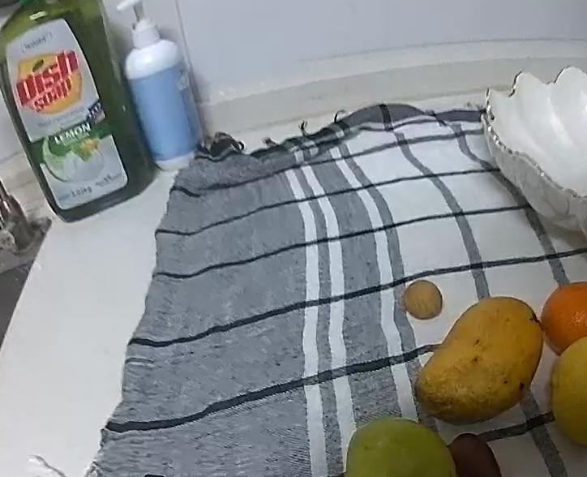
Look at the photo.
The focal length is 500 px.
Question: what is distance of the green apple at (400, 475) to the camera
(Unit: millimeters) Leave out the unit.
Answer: 164

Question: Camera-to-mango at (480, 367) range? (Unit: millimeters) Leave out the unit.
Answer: 209

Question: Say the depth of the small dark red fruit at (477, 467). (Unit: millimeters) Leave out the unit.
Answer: 187

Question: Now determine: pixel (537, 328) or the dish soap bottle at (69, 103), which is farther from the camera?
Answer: dish soap bottle at (69, 103)

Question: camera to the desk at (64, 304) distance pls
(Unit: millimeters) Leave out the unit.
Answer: 376

